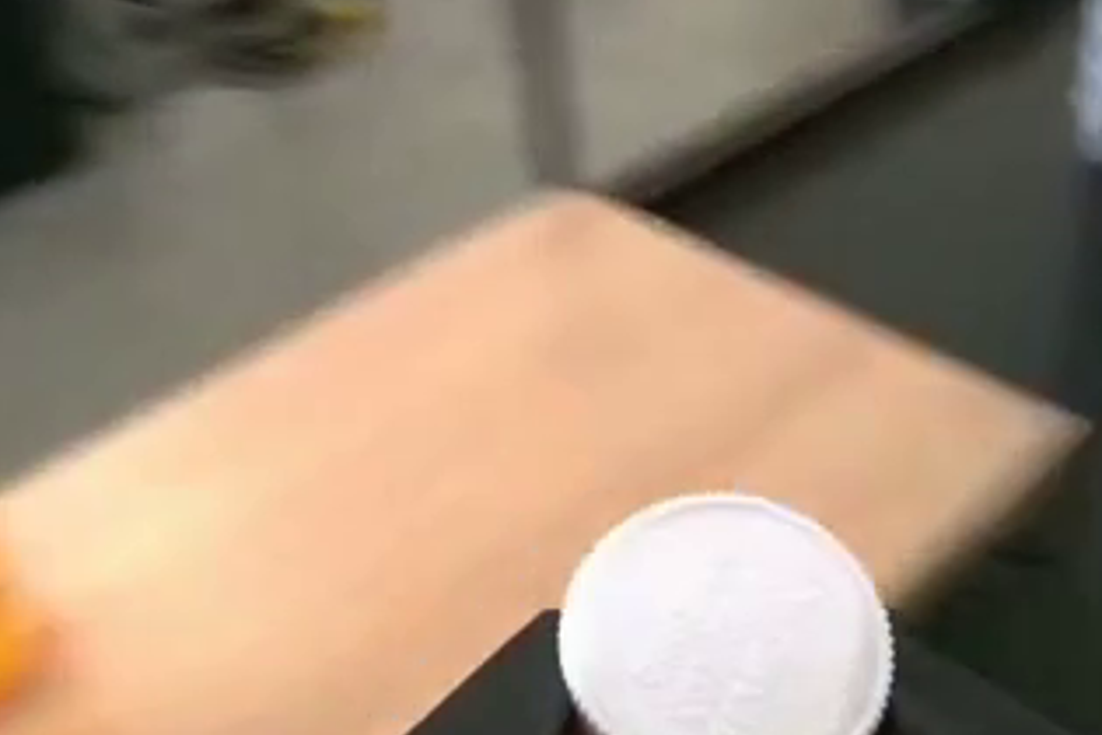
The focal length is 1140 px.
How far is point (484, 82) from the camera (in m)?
2.500
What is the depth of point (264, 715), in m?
0.243
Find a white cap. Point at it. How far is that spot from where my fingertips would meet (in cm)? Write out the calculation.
Where the fingertips would meet: pixel (709, 665), depth ≈ 11.0 cm
White cap: pixel (722, 635), depth ≈ 8.8 cm
Ahead = object depth − fingertip depth = 8.8 − 11.0 = -2.2 cm
Right of the fingertips ≈ -0.1 cm
Down from the fingertips ≈ -0.6 cm
Distance = √(ahead² + right² + down²) = √((-2.2)² + (-0.1)² + (-0.6)²) = 2.3 cm
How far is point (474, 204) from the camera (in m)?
2.131
